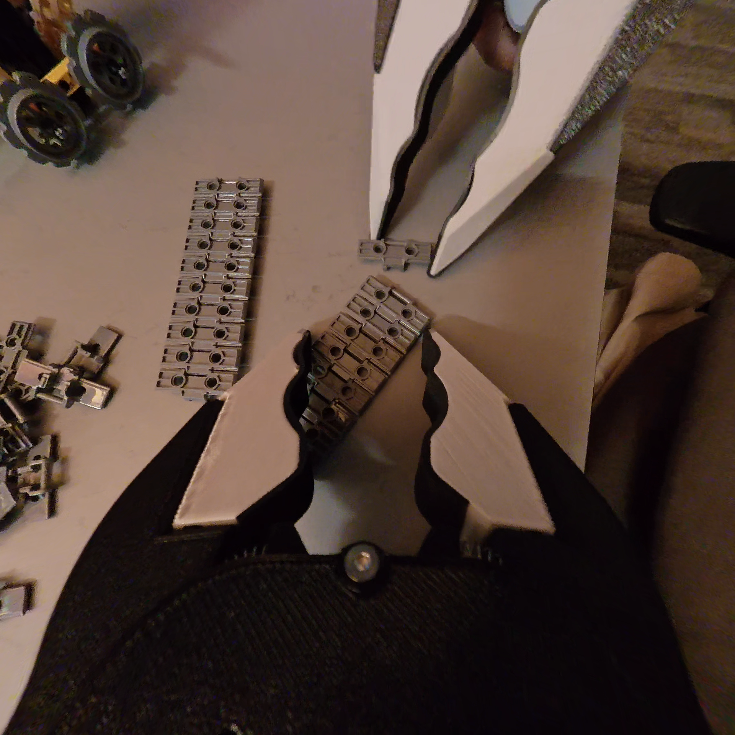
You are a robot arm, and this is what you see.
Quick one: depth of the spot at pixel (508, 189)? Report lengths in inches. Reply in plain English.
The spot at pixel (508, 189) sits 4.8 in from the camera.
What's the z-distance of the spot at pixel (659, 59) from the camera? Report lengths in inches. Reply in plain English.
In camera coordinates, the spot at pixel (659, 59) has a depth of 44.5 in.
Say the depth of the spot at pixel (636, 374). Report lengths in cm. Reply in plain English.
The distance from the camera to the spot at pixel (636, 374) is 20.8 cm.
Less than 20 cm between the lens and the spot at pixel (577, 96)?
yep
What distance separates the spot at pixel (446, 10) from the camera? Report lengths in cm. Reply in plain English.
Measured from the camera, the spot at pixel (446, 10) is 10.6 cm away.
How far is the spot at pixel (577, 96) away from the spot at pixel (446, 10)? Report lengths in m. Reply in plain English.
The vector from the spot at pixel (577, 96) to the spot at pixel (446, 10) has a length of 0.054 m.
